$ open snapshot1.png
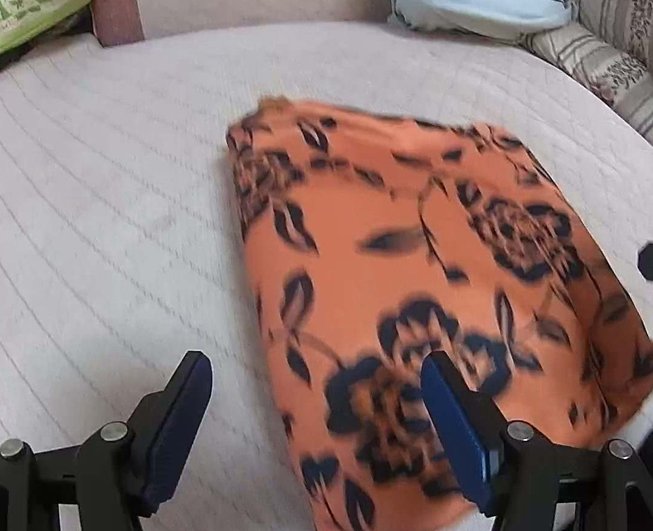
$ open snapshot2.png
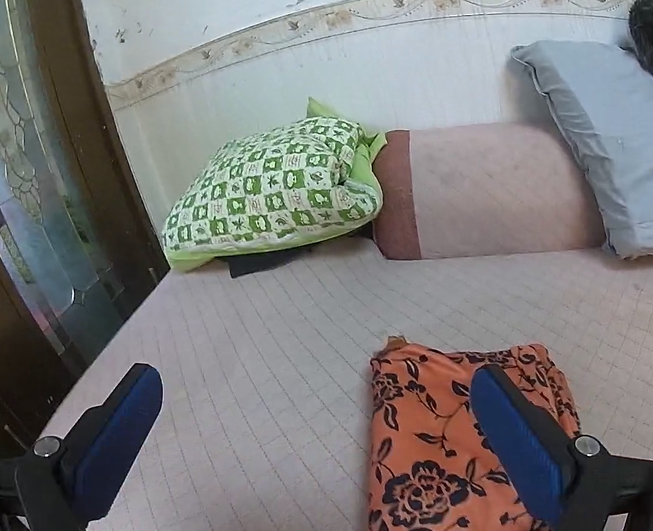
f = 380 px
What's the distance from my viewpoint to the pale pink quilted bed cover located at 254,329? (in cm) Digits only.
65.5
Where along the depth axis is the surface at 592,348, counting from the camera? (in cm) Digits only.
43.2
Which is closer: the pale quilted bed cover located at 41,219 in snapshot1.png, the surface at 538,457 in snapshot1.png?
surface at 538,457 in snapshot1.png
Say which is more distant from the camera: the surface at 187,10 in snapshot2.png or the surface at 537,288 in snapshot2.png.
surface at 187,10 in snapshot2.png
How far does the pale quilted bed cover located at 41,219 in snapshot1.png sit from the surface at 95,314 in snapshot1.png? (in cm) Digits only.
12.2
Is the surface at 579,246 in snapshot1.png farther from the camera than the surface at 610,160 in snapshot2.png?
No.
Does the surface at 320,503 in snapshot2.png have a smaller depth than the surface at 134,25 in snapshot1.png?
Yes.
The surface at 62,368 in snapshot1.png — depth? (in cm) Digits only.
18.7
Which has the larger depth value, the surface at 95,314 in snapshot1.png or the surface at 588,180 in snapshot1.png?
surface at 588,180 in snapshot1.png
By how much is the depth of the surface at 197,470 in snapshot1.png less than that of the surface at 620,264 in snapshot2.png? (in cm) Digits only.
40.2
